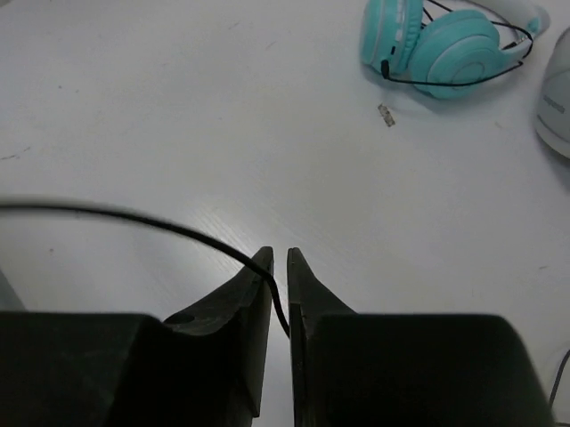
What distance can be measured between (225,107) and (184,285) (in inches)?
7.97

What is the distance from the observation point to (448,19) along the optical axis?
32.5 centimetres

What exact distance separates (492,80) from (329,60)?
0.184 m

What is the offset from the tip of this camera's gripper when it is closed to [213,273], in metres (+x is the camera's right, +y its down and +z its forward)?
(-0.065, 0.037, 0.164)

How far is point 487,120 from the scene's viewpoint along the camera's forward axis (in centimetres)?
36.1

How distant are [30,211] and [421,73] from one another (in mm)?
419

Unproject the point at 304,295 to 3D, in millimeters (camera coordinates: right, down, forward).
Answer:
(3, 22, 89)

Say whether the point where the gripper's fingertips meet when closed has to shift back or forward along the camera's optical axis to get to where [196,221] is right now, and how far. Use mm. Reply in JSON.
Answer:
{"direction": "forward", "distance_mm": 187}

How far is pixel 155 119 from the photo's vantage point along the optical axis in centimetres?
39.3

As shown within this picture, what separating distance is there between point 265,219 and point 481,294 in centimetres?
19.8

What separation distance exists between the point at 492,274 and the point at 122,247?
33.4 centimetres

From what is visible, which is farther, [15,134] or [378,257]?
[15,134]

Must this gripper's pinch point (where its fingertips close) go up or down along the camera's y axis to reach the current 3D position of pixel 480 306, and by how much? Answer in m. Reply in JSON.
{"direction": "down", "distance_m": 0.060}

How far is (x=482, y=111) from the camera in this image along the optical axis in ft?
1.202

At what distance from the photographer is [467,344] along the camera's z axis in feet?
0.104

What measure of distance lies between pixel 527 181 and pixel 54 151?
1.616 ft

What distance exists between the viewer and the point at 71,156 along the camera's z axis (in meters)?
0.380

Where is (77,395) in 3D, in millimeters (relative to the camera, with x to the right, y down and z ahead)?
(-19, 17, 31)

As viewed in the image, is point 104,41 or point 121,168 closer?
point 121,168

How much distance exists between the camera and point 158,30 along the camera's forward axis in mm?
457

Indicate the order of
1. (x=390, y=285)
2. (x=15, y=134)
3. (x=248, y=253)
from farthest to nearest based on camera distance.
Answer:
(x=15, y=134)
(x=248, y=253)
(x=390, y=285)

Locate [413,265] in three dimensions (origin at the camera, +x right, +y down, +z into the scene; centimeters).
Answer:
(10.5, 4.8, 30.3)

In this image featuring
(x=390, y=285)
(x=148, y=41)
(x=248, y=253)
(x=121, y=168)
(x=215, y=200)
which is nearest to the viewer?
(x=390, y=285)

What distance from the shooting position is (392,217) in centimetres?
32.3

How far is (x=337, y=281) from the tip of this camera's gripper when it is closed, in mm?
165

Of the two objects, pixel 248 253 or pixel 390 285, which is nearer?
pixel 390 285

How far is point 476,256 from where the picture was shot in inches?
11.91
